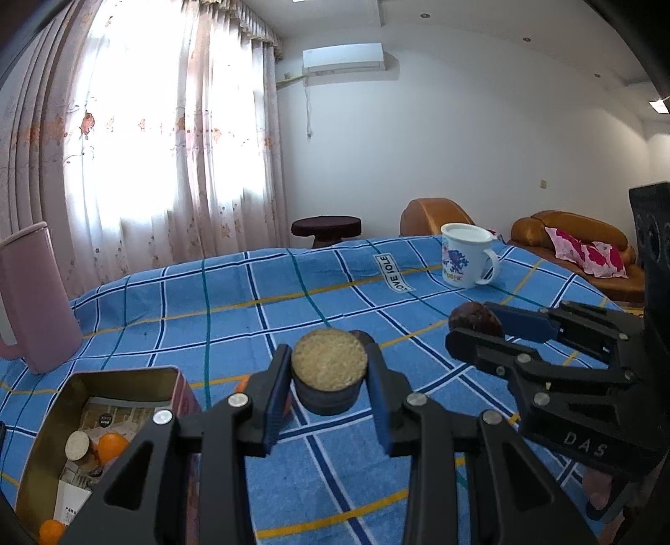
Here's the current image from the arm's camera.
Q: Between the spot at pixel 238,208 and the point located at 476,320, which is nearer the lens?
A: The point located at 476,320.
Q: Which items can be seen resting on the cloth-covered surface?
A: There is a white mug with a blue design, a pink pitcher-like container, and an open box holding orange items and paper.
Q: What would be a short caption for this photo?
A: Robot gripper at work in a living room
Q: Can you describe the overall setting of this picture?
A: Black gripper jaws reach over a cloth-covered surface in a bright room, with a round, tan-topped dark object between them. Sunlight comes through patterned curtains on the left, and an air conditioner hangs high on the white wall. Brown seating stands in the background on the right.
